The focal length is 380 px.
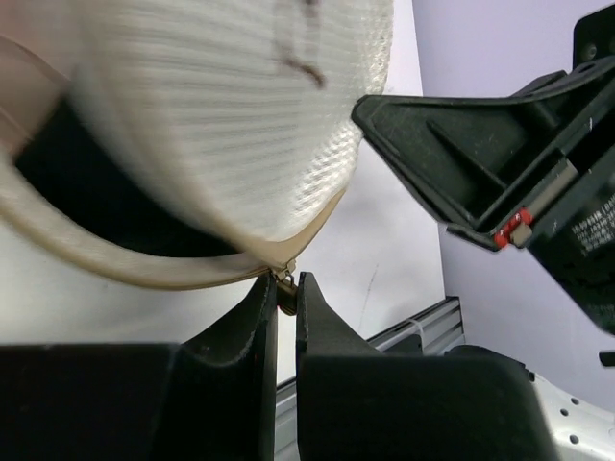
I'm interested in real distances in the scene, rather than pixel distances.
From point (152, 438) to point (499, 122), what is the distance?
19.6 cm

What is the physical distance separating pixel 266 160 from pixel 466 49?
2.125ft

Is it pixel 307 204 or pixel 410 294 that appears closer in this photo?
pixel 307 204

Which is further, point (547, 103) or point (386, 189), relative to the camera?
point (386, 189)

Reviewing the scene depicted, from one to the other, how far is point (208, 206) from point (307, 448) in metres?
0.10

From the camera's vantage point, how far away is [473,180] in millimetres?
182

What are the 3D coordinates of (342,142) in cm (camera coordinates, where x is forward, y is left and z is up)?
(17.7, -1.7, 4.3)

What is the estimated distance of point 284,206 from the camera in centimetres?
14.9

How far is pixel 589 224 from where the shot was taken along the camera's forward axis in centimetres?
18.0

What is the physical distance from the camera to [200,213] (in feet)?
0.40

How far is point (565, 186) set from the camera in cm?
16.9

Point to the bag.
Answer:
(240,124)

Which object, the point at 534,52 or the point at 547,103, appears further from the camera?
the point at 534,52

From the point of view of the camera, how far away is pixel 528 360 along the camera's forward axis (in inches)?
24.24

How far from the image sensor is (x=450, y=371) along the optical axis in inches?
1.27

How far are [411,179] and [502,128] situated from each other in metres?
0.05

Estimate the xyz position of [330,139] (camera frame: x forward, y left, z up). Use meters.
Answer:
(0.169, -0.011, 0.042)

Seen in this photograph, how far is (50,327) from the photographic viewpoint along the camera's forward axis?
209mm
